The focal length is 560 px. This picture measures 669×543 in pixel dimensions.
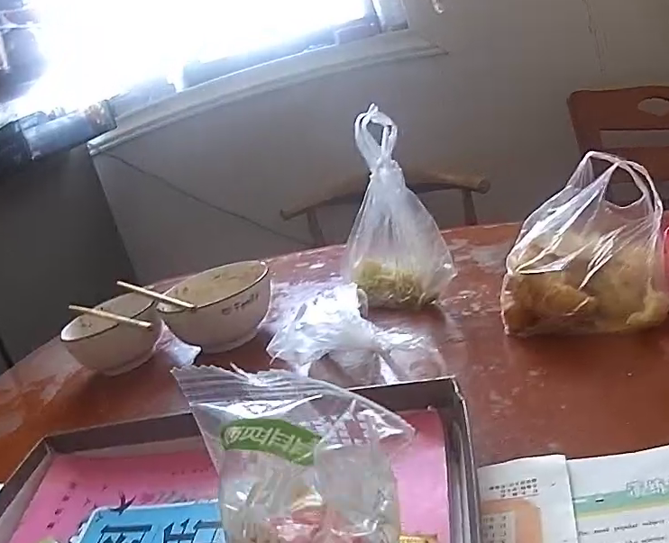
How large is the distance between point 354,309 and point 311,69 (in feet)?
3.35

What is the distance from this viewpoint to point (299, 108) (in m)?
1.31

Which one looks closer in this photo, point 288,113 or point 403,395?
point 403,395

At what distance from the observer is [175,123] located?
134.3 cm

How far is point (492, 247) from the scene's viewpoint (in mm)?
624

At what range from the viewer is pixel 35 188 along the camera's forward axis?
1110 millimetres

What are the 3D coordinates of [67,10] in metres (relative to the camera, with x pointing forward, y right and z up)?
(1.277, -0.694, 0.766)

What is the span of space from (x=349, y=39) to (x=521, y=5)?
0.41 m

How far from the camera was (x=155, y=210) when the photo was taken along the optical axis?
141.8cm

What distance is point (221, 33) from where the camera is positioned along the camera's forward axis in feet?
4.42

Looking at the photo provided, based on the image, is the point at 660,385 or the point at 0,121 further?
the point at 0,121

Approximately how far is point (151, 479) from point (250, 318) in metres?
0.20

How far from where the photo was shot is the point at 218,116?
1.33 metres

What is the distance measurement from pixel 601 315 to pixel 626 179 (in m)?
0.11

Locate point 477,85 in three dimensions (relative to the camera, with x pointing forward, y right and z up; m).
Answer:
(1.230, 0.329, 0.454)

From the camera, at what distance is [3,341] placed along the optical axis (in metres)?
0.94

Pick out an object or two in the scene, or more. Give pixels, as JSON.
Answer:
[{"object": "clear candied-fruit packet", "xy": [312, 519]}]

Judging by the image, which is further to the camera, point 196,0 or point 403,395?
point 196,0
